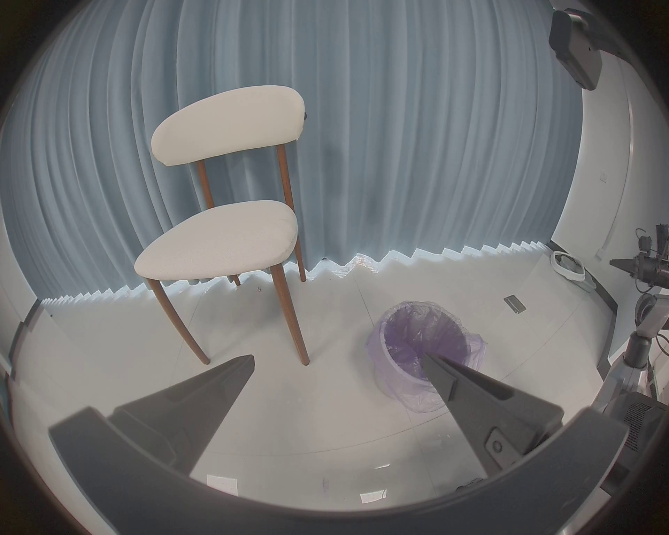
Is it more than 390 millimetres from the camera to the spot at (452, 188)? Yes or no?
yes
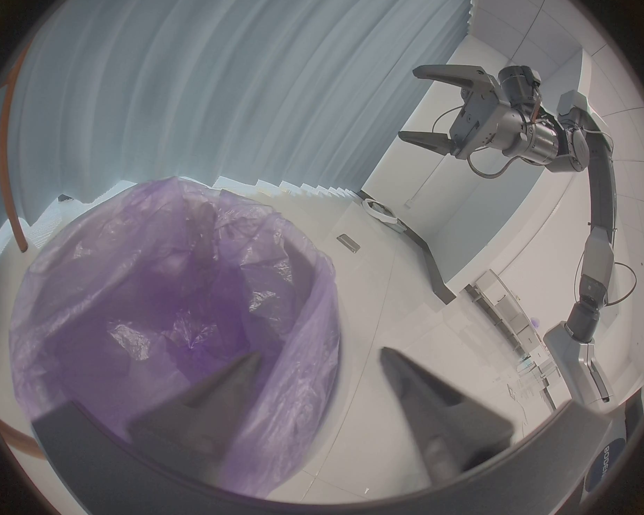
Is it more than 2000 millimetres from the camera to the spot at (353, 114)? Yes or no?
no
